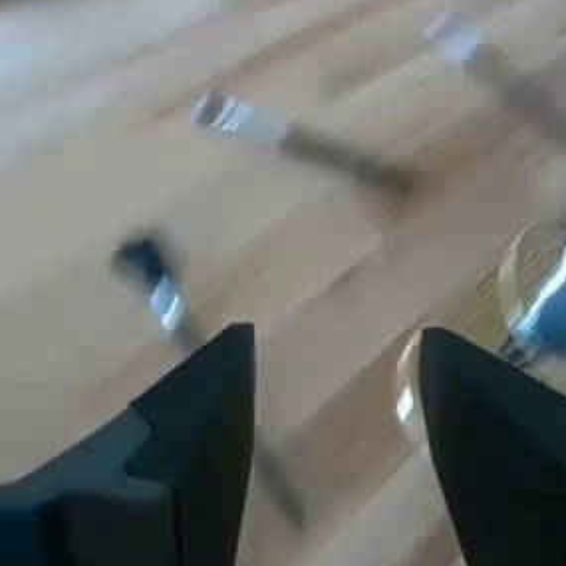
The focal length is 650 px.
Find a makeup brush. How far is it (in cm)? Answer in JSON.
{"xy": [227, 114], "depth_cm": 37.9}
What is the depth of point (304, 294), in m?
0.329
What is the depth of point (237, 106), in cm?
38.4
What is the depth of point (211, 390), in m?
0.078
